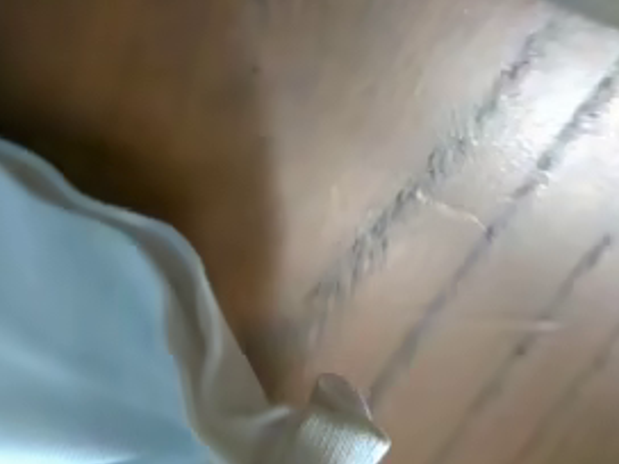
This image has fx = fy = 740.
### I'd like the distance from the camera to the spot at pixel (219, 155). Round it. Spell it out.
ten centimetres

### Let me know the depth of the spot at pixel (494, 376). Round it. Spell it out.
thirteen centimetres

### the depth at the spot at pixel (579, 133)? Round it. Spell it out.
eleven centimetres

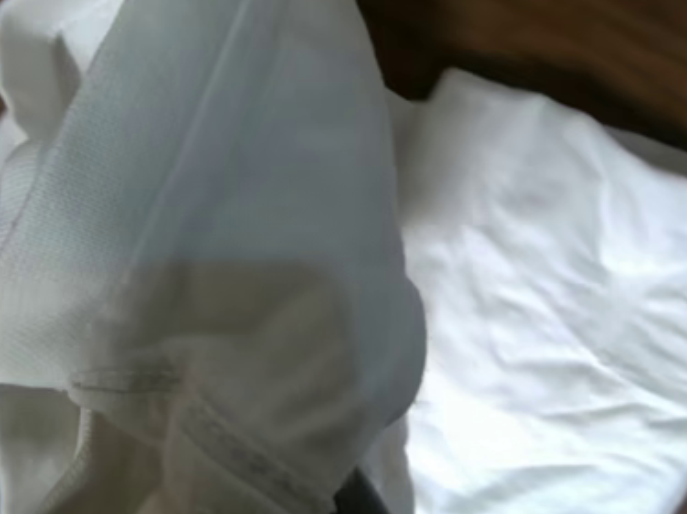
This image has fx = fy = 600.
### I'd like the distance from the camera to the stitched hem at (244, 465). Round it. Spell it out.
eight centimetres

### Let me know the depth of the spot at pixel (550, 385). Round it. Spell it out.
twenty-seven centimetres

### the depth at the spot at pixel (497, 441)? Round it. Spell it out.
twenty-seven centimetres

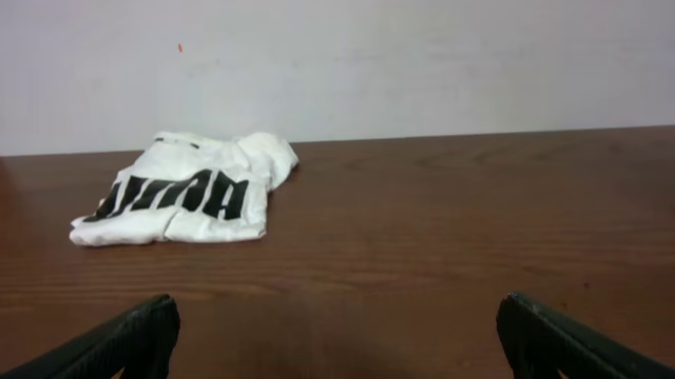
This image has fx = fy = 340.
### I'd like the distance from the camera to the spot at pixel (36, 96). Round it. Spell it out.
fifty-five centimetres

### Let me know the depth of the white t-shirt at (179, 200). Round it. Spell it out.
forty centimetres

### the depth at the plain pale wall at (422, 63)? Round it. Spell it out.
fifty-six centimetres

